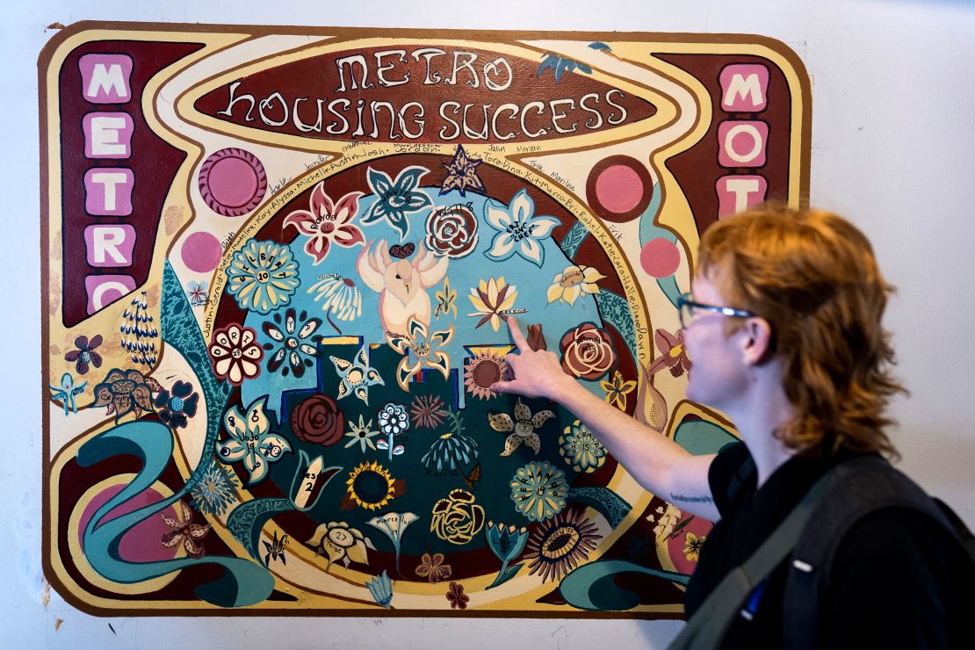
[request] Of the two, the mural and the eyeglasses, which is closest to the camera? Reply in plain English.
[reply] The eyeglasses, I think.
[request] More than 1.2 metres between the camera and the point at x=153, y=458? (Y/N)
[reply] Y
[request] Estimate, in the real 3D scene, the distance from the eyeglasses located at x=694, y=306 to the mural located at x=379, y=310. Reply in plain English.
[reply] 0.63 metres
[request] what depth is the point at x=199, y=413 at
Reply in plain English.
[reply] Looks like 1.80 metres.
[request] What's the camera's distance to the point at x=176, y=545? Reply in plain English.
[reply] Around 1.81 metres.
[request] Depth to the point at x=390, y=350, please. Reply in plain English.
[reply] 1.80 metres.
